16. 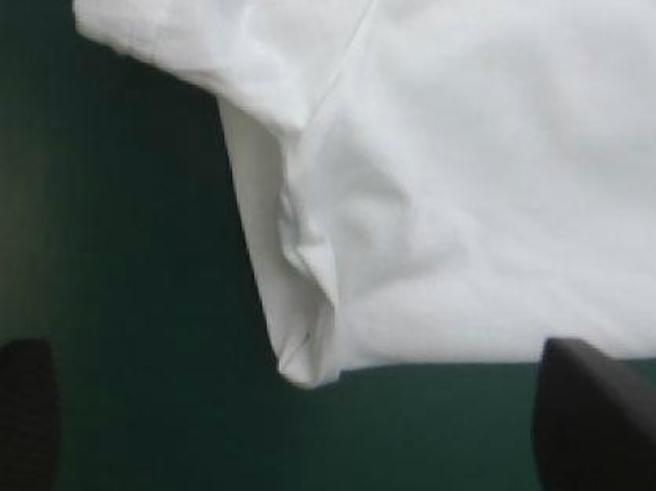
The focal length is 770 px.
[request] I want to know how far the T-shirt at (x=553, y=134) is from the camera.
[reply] 25.1 cm.
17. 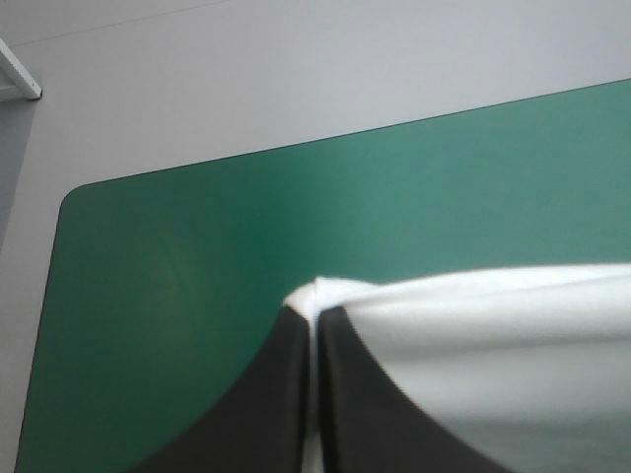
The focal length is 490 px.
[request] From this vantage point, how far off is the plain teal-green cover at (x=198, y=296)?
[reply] 55.7 cm.
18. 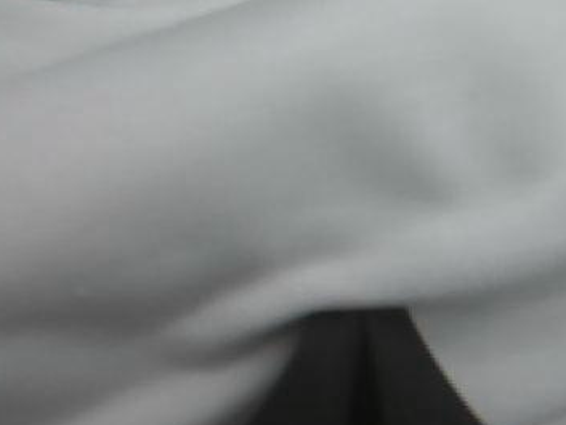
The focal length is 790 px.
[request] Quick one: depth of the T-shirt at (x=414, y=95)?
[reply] 10.8 cm.
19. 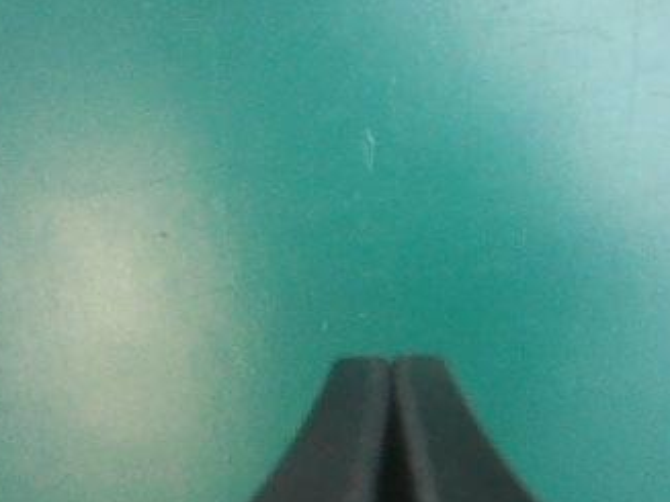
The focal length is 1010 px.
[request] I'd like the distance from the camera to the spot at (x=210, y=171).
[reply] 24.8 cm.
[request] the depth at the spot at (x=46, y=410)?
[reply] 26.2 cm.
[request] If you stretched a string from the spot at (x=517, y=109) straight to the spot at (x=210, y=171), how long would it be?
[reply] 7.6 cm.
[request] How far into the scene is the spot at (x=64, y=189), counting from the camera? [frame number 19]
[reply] 25.4 cm.
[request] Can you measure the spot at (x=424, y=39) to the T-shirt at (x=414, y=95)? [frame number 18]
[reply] 0.8 cm.
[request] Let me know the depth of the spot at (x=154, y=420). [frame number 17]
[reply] 48.9 cm.
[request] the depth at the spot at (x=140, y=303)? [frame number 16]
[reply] 24.6 cm.
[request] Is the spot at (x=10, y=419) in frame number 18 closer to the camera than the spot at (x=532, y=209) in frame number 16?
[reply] Yes.
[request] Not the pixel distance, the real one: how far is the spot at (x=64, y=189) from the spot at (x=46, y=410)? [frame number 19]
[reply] 5.5 cm.
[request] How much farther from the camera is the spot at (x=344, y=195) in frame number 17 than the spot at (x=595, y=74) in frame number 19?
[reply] 37.2 cm.
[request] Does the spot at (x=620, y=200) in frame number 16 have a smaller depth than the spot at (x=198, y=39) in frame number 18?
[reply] No.
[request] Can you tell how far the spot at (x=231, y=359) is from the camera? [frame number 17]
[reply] 51.4 cm.
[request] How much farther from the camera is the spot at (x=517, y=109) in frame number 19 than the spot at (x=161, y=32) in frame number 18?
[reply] 12.4 cm.
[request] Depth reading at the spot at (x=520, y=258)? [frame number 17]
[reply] 52.7 cm.
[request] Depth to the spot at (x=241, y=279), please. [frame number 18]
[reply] 11.2 cm.
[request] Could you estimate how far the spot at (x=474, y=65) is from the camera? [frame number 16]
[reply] 24.6 cm.
